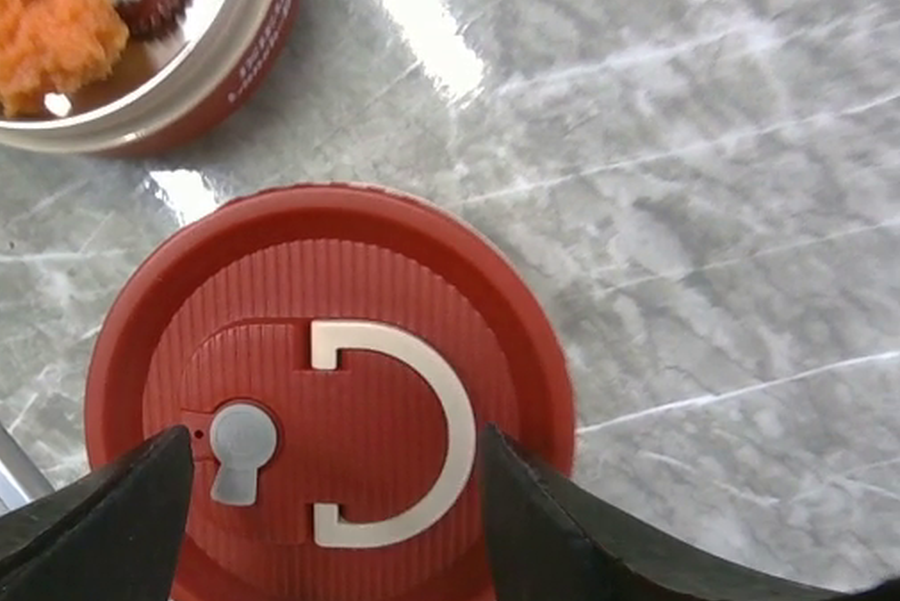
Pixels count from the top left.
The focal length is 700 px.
From where the picture was taken, the red lid located at 332,332 is about 15.8 cm away.
